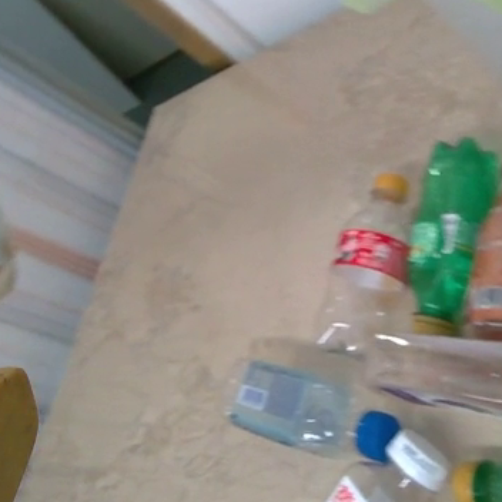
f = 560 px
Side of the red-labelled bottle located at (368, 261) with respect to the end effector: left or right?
Right.
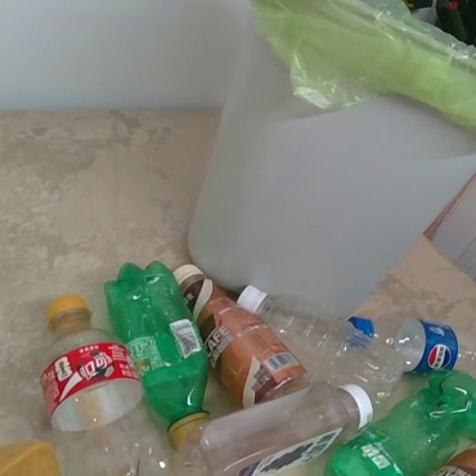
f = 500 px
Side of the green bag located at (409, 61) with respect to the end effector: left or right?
Right.
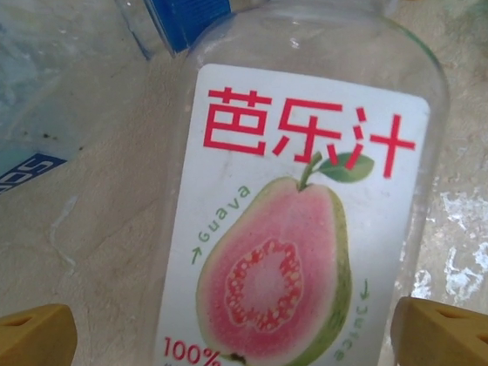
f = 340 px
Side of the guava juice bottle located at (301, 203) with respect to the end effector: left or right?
Right.
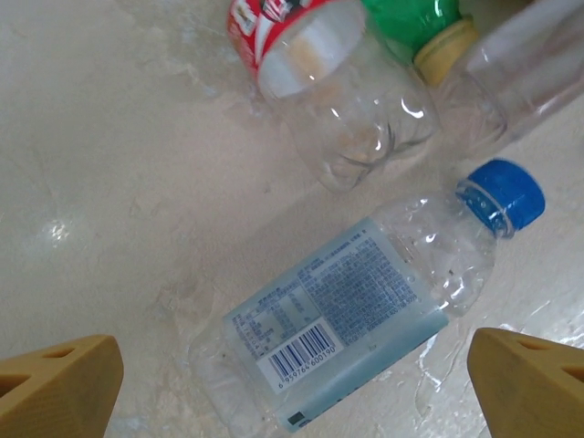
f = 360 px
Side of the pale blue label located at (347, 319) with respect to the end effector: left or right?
Right.
